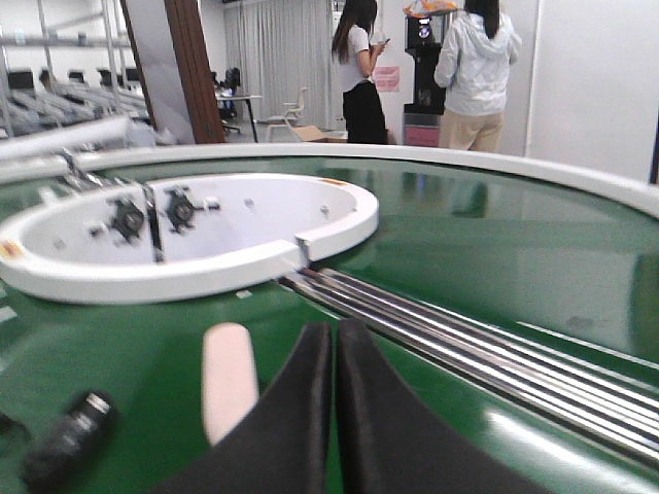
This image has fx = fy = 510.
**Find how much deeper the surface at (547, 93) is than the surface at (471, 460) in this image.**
3166 millimeters.

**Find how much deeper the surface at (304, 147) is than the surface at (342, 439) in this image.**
1619 millimeters.

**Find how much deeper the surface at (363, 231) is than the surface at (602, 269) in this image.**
114 millimeters.

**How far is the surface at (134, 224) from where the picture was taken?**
1042 millimeters.

